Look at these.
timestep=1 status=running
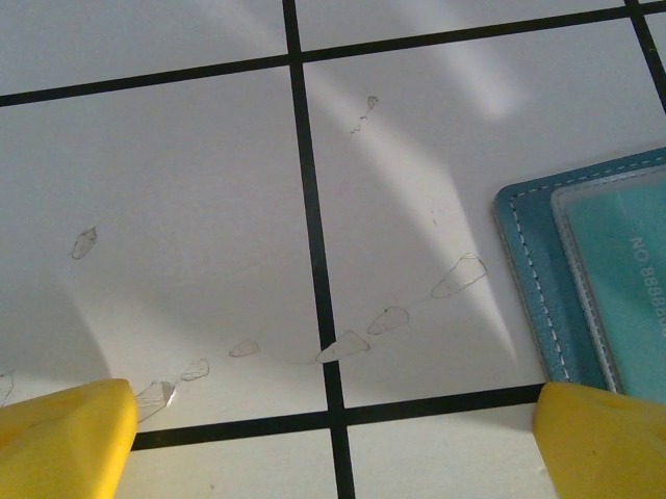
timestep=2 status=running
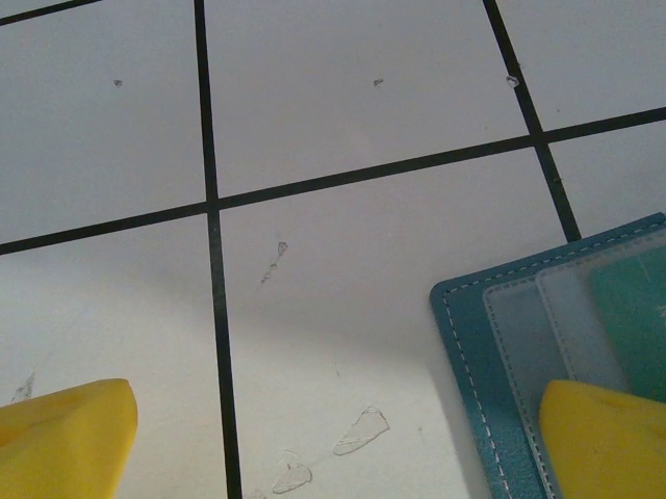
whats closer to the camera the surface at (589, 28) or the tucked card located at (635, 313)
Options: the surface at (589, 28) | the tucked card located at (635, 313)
the tucked card located at (635, 313)
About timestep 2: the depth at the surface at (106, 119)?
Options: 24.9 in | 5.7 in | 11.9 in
5.7 in
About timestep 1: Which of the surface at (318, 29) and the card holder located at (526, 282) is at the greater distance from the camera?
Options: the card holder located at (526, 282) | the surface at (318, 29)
the surface at (318, 29)
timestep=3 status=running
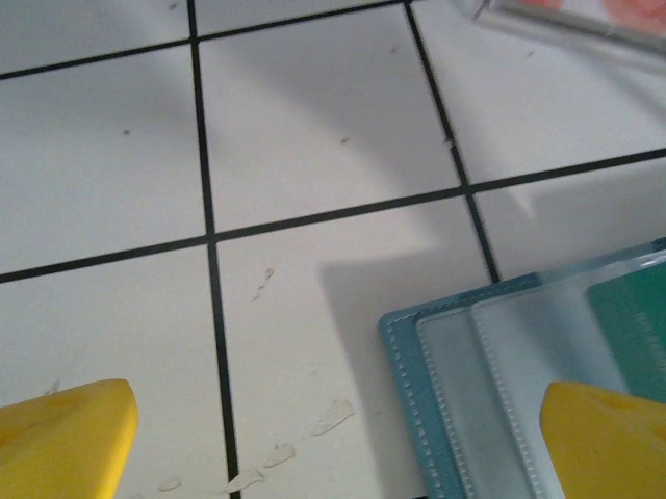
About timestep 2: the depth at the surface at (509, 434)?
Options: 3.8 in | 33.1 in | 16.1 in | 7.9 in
3.8 in
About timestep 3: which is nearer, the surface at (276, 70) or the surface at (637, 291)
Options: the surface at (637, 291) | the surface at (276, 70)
the surface at (637, 291)
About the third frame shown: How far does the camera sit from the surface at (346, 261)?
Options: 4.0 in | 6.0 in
6.0 in
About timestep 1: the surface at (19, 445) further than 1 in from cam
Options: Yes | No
Yes
